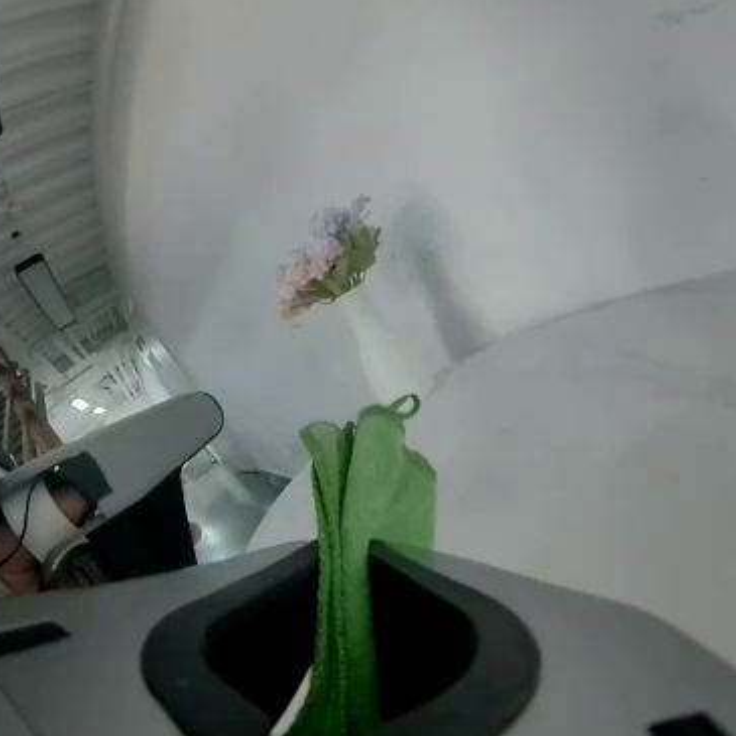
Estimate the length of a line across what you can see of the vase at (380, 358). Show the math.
Real span ~ 17.7 cm
Endpoints: (340, 296), (404, 394)
Span in pixels = sqrt((404 - 340)**2 + (394 - 296)**2) = 117 px
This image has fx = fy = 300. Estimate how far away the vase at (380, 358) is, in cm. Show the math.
Distance from the camera = focal length * real span / span in pixels = 300 * 17.7 / 117 = 45.4 cm
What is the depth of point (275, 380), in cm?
132.0
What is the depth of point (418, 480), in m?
0.115
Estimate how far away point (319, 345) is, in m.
0.942
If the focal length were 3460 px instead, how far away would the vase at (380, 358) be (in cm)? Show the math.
Distance from the camera = focal length * real span / span in pixels = 3460 * 17.7 / 117 = 523.4 cm
